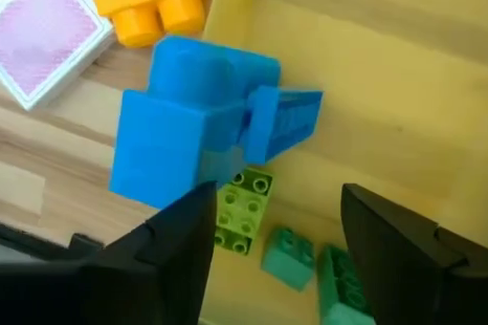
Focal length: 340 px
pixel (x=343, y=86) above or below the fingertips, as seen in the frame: above
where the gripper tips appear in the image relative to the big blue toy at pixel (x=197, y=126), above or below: below
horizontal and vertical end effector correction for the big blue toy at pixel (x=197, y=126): 27 mm left and 21 mm up
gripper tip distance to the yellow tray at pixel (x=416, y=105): 156 mm
